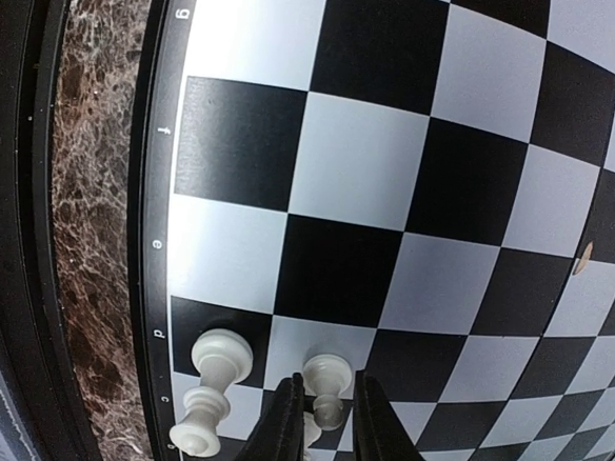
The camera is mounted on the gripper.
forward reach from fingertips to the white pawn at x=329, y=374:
0.3 inches
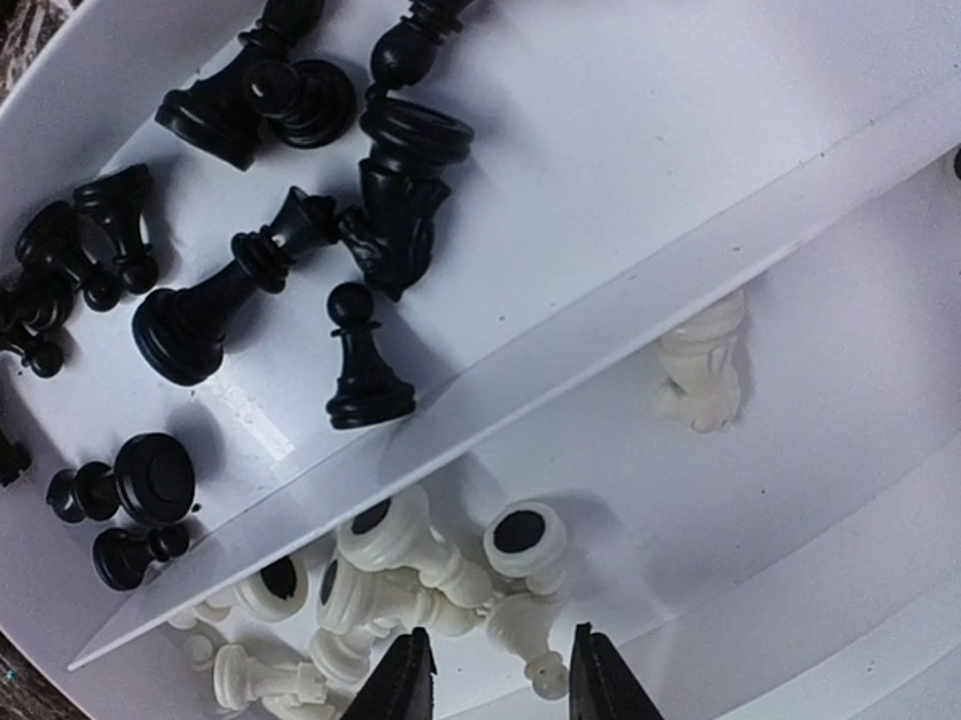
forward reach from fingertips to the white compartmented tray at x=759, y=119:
1.3 inches
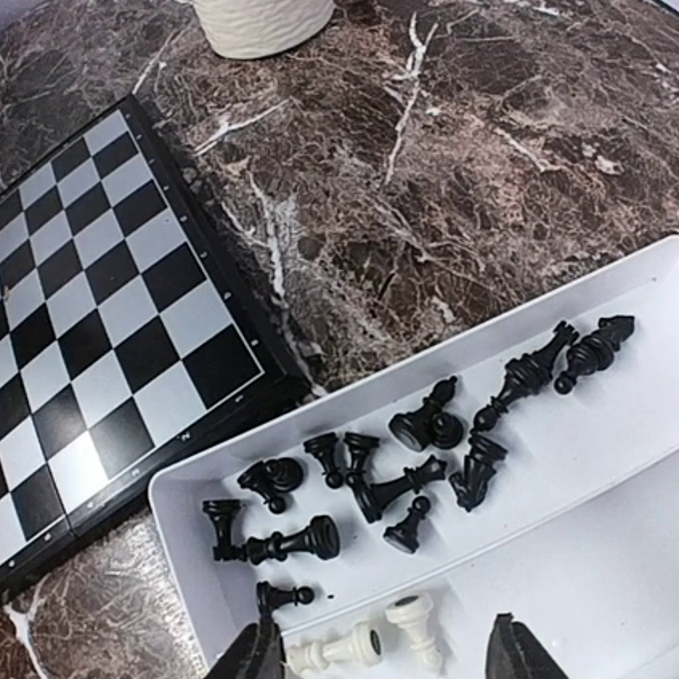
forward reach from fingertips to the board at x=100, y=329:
7.6 inches
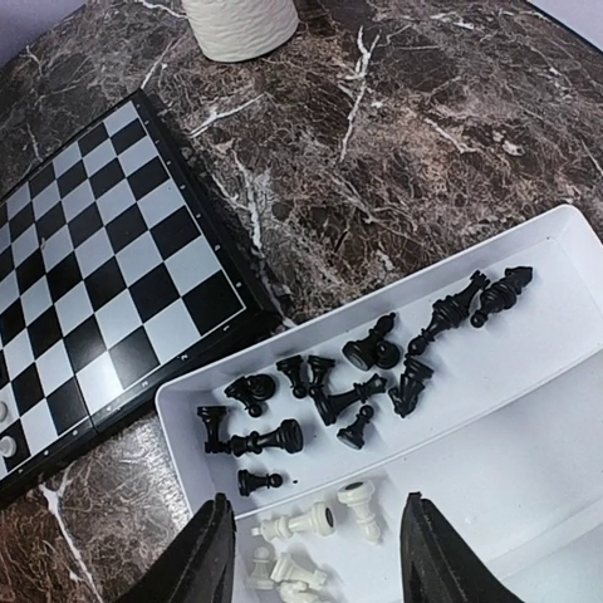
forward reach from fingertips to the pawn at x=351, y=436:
4.1 inches
